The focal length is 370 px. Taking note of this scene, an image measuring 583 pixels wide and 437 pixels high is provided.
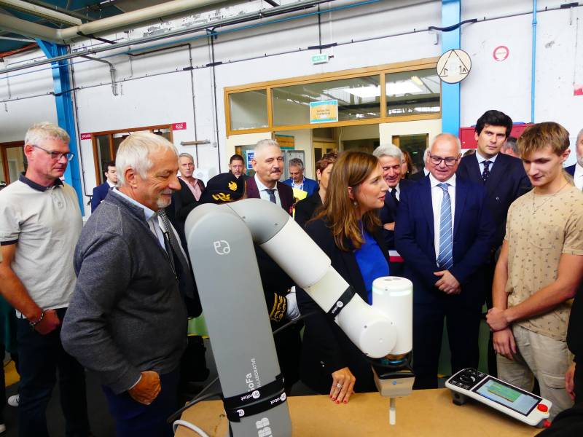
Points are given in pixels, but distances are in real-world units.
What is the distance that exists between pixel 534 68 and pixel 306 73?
265cm

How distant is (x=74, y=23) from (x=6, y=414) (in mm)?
5091

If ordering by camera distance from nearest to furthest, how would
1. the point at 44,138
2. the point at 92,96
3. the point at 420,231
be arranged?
1. the point at 44,138
2. the point at 420,231
3. the point at 92,96

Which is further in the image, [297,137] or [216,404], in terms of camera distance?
[297,137]

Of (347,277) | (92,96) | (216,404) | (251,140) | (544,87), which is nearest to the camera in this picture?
(216,404)

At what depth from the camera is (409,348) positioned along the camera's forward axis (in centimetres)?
68

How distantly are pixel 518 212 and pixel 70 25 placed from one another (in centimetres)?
625

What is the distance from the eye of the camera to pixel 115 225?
105 centimetres

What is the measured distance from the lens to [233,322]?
56 cm

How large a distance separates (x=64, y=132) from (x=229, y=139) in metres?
4.00

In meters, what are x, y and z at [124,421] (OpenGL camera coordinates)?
(-0.52, -0.63, -1.16)

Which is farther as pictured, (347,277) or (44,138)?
(44,138)

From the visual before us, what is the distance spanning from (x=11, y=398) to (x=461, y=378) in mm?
2786

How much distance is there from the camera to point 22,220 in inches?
62.2

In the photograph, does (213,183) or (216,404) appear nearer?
(216,404)

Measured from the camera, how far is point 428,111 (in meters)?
4.54

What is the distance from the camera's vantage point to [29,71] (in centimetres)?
708

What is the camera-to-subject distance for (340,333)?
4.13 feet

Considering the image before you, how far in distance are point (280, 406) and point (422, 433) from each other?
17.8 inches

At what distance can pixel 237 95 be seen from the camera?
221 inches

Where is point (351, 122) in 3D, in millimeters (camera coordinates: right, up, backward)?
(803, 1280, -4961)

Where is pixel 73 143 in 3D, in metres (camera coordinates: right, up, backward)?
(-3.96, 1.37, -6.77)

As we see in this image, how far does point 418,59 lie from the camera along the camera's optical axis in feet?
14.5
